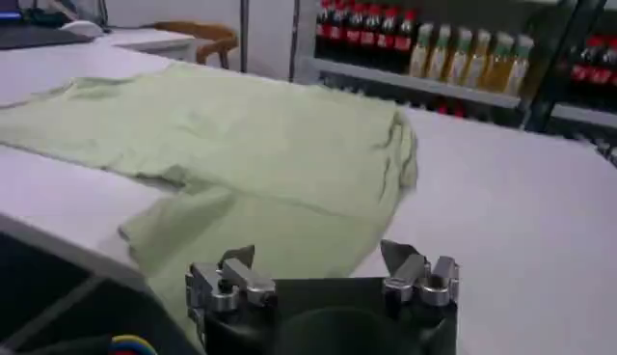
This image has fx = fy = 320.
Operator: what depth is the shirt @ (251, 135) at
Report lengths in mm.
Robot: 465 millimeters
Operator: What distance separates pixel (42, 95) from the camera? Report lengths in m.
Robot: 0.500 meters
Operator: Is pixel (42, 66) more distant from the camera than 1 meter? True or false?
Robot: False
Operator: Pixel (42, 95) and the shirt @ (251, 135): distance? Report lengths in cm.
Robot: 34.7 centimeters
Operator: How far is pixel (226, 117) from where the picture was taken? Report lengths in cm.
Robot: 51.8 centimeters
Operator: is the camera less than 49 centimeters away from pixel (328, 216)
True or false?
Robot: True
